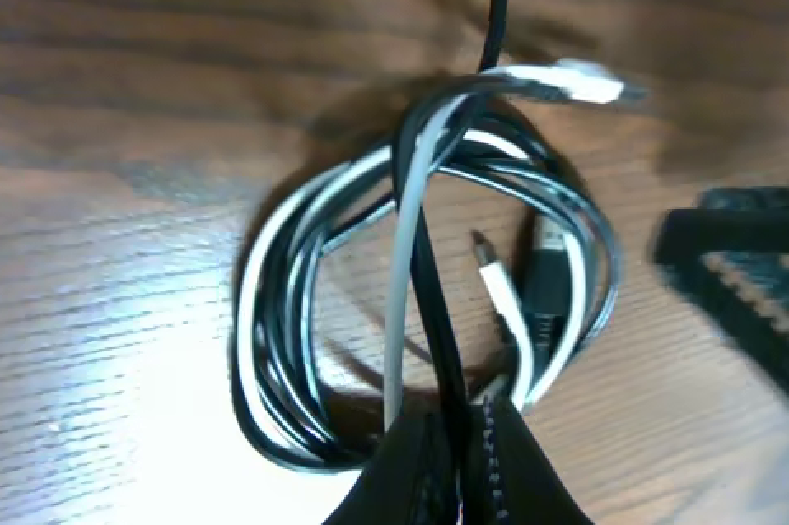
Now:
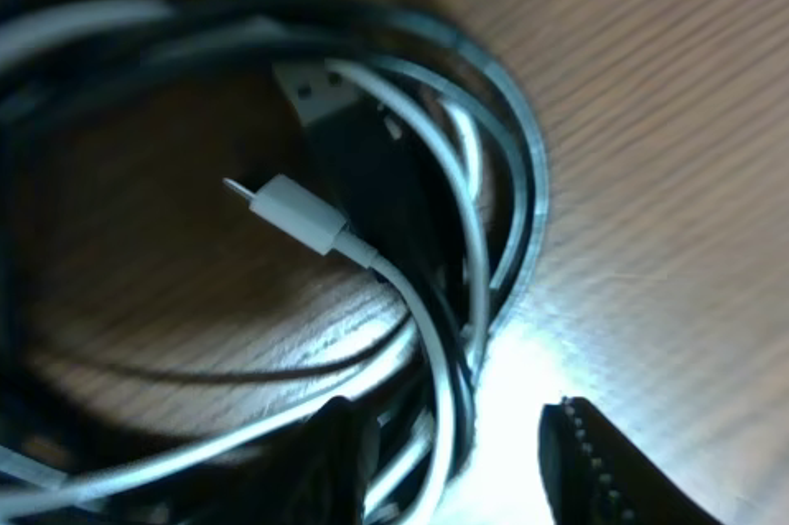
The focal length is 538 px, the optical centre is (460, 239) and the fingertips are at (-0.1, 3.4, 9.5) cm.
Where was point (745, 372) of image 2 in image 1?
[652, 471]
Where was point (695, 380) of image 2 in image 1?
[628, 467]
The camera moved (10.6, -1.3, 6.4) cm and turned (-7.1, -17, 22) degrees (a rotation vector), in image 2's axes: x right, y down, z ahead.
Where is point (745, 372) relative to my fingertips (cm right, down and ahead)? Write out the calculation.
In image 1: (652, 471)
Lens distortion: small
Corrected for the turn = (652, 471) rotated by (7.1, 17, -22) degrees = (921, 299)
Parallax in x = 921 − 745 = 176 px
Pixels from centre = 921 − 460 = 461 px
Depth = (focal length × move right − pixels from centre × move ahead) / parallax = (538 × 10.6 − 461 × 6.4) / 176 = (5702.8 − 2950.4) / 176 = 2752.4 / 176 = 15.6 cm
Right of the camera = (x − centre x) × depth / focal length = (745 − 460) × 15.6 / 538 = 8.3 cm
Down from the camera = (y − centre y) × depth / focal length = (372 − 239) × 15.6 / 538 = 3.9 cm
Offset = (right, down, depth) − fingertips = (8.3, 3.9, 15.6) − (-0.1, 3.4, 9.5) = (8.4, 0.5, 6.1) cm
Between the fingers? no
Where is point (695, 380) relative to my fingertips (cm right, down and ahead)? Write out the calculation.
In image 1: (628, 467)
Lens distortion: small
Corrected for the turn = (628, 467) rotated by (7.1, 17, -22) degrees = (889, 304)
Parallax in x = 889 − 695 = 194 px
Pixels from centre = 889 − 460 = 429 px
Depth = (focal length × move right − pixels from centre × move ahead) / parallax = (538 × 10.6 − 429 × 6.4) / 194 = (5702.8 − 2745.6) / 194 = 2957.2 / 194 = 15.2 cm
Right of the camera = (x − centre x) × depth / focal length = (695 − 460) × 15.2 / 538 = 6.6 cm
Down from the camera = (y − centre y) × depth / focal length = (380 − 239) × 15.2 / 538 = 4.0 cm
Offset = (right, down, depth) − fingertips = (6.6, 4.0, 15.2) − (-0.1, 3.4, 9.5) = (6.7, 0.6, 5.7) cm
Between the fingers? no
